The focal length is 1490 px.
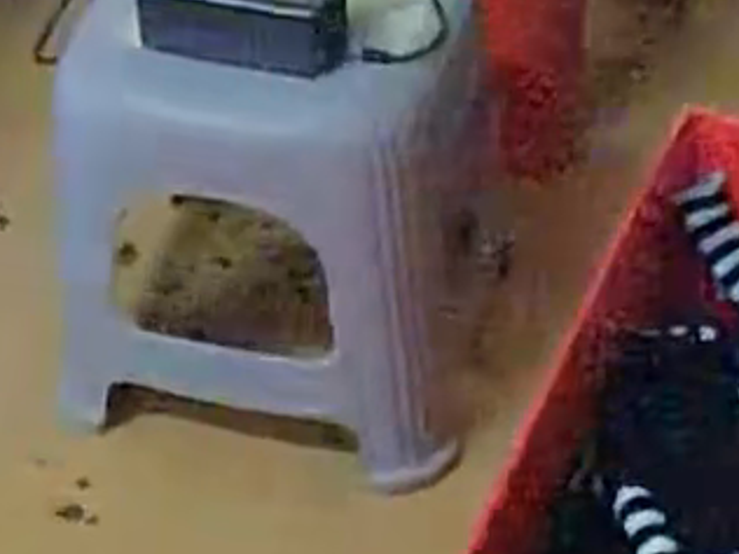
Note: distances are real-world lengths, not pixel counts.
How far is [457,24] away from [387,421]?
0.292 meters

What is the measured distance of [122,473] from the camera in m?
1.134

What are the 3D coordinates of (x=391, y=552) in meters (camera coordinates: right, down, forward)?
(0.016, 0.197, 1.073)

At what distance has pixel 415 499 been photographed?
1.078 m

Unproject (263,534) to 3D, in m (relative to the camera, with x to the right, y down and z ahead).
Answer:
(-0.078, 0.189, 1.098)

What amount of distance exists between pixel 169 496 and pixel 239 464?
5.9cm

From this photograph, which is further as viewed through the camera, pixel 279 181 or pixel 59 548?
pixel 59 548

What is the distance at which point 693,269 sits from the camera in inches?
33.43

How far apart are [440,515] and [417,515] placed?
0.019m

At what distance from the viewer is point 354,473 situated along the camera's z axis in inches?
43.38

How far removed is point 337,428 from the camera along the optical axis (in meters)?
1.102

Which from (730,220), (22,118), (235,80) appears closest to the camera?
(730,220)

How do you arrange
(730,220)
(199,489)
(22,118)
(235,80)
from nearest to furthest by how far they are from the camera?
(730,220)
(235,80)
(199,489)
(22,118)

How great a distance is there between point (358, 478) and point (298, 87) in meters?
0.296

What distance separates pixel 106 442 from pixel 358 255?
0.264 m

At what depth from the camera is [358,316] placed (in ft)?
3.478

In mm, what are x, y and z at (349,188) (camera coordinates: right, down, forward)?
(-14, -60, 1004)

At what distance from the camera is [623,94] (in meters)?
1.624

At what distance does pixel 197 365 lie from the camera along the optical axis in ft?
3.637

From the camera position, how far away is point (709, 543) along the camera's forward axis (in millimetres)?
658

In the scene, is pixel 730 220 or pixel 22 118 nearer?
pixel 730 220

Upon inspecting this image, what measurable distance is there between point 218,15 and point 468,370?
31.0cm
